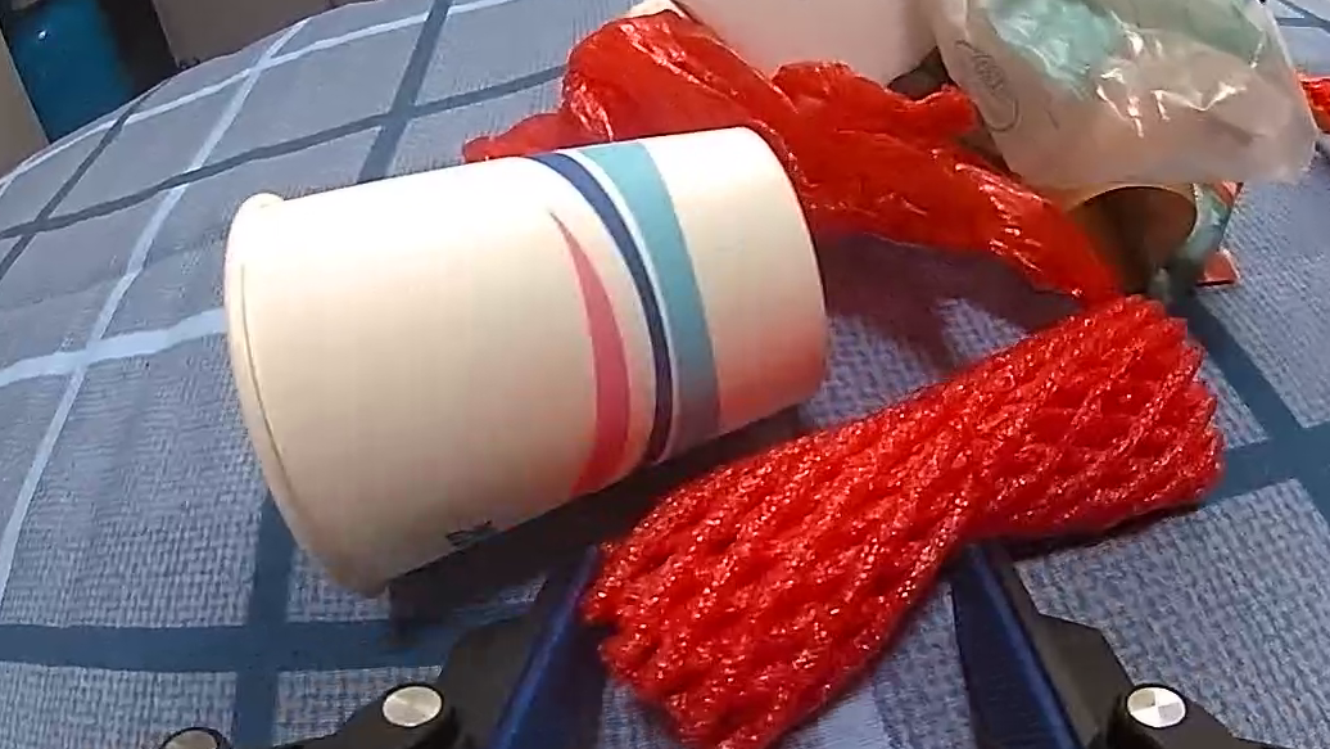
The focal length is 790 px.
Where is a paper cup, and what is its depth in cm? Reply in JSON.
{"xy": [466, 346], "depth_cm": 10.2}
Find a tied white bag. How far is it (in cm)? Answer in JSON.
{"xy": [1108, 45], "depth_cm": 12.9}
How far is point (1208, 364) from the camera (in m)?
0.157
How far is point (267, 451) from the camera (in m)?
0.090
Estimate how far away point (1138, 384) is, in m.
0.122
